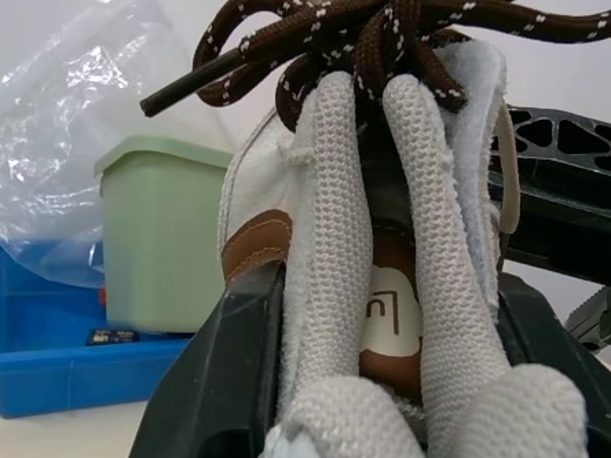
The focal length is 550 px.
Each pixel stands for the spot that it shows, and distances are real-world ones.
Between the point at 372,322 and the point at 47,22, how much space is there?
1.918ft

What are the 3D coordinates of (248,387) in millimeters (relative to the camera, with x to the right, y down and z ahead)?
(-7, 18, 61)

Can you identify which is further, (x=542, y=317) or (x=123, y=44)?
(x=123, y=44)

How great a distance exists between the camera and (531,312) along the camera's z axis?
2.76 inches

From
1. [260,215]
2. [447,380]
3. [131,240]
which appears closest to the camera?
[447,380]

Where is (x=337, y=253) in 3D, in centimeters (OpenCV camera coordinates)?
(0.4, 0.3, 7.1)

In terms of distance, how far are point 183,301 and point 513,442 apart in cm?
40.1

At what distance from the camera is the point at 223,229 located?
0.432 feet

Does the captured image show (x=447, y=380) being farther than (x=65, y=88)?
No

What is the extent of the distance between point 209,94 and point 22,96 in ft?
1.73

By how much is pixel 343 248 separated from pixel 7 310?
1.774 ft

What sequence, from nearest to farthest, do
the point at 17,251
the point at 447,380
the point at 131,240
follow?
the point at 447,380
the point at 131,240
the point at 17,251

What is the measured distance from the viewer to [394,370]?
7.0cm

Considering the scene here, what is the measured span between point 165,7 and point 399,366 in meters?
0.60

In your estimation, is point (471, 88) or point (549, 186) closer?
point (471, 88)

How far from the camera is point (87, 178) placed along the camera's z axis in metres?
0.56

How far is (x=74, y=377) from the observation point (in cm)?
41.0

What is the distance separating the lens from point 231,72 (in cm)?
9.4

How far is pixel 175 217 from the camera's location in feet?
1.45

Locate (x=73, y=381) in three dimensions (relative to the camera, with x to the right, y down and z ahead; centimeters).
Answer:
(-17.6, 11.6, 41.0)

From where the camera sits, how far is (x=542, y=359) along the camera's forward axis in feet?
0.21

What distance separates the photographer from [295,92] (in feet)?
0.34

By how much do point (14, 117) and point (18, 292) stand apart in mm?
173
